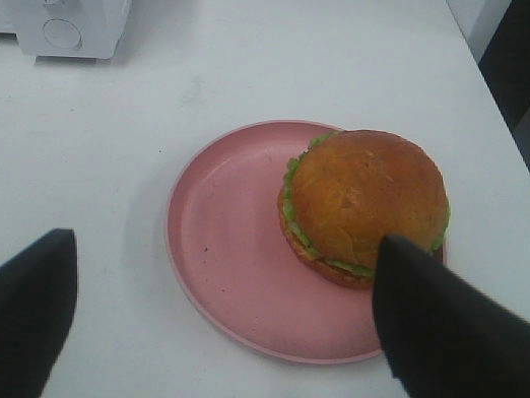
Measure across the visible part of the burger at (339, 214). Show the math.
Real size ≈ 11.2 cm
Edge pixels: (288, 241), (434, 165)
Size in the image = √((434 - 288)² + (241 - 165)²) = 165 px
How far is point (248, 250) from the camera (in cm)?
38.2
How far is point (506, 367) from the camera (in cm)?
8.2
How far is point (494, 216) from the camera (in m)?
0.42
